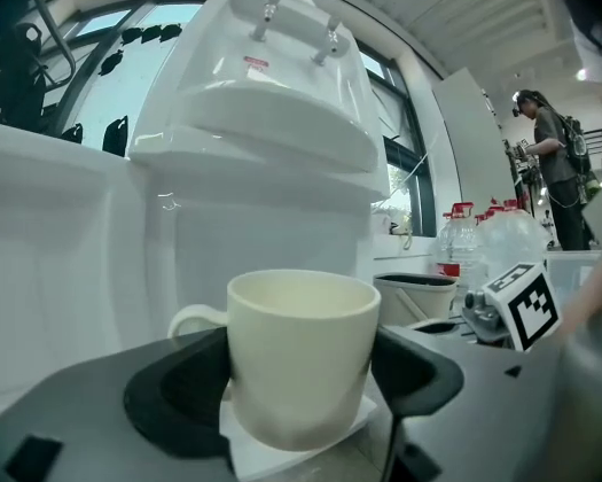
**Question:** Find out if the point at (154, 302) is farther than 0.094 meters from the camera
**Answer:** yes

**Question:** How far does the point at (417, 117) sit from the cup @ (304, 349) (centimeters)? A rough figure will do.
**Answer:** 219 centimeters

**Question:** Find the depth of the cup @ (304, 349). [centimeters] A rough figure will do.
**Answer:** 7 centimeters

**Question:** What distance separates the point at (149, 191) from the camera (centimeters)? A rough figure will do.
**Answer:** 11 centimeters

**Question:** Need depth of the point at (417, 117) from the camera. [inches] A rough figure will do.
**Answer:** 53 inches

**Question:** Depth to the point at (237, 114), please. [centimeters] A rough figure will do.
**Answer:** 11 centimeters

